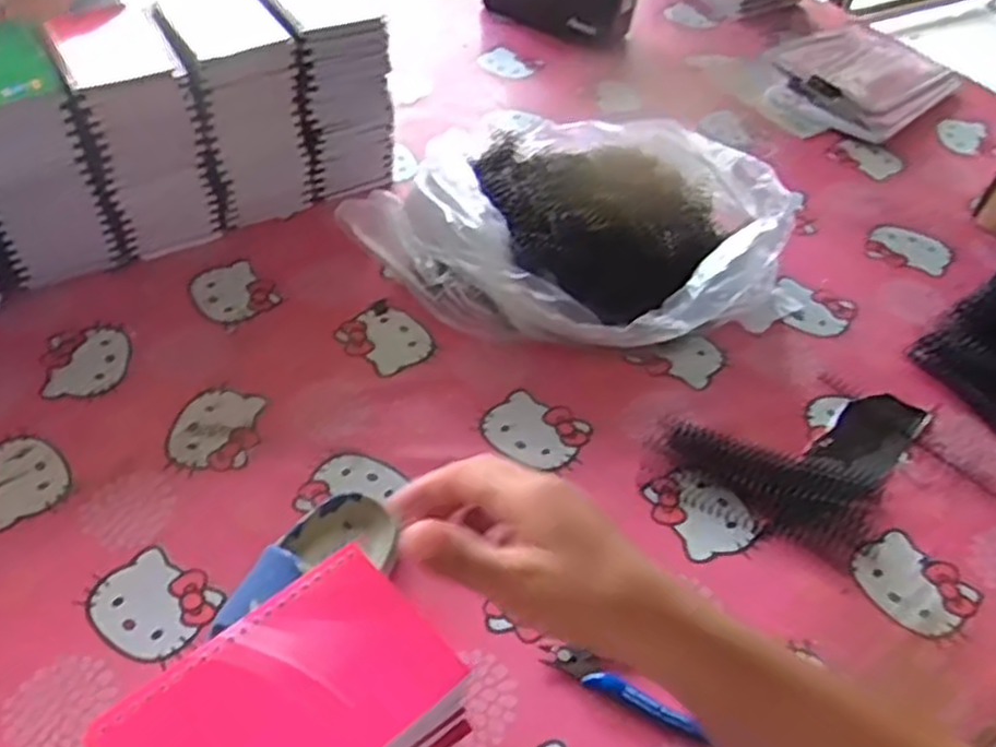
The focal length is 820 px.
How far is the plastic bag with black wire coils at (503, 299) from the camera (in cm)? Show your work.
Opposite edges: (337, 207), (793, 228)
Physical size ~ 43.1 cm
Size in pixels = sqrt((793 - 337)**2 + (228 - 207)**2) = 456 px
Depth = focal length * physical size / size in pixels = 820 * 43.1 / 456 = 77.5 cm
